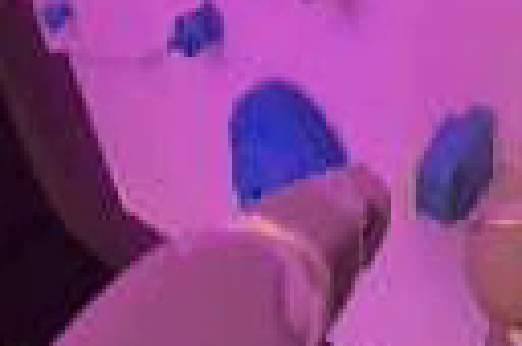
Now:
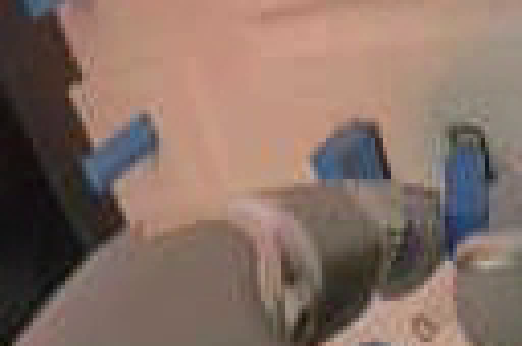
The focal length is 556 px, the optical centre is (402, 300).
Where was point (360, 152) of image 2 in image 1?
out of view
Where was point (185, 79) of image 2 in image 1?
out of view
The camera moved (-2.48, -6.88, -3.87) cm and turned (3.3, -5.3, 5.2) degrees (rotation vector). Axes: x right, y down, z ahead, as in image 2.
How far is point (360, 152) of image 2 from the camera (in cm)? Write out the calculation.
Same point in image 1: out of view, so can't triangulate
Depth ≈ 15.4 cm
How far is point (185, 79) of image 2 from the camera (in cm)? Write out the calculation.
Same point in image 1: out of view, so can't triangulate
Depth ≈ 22.7 cm
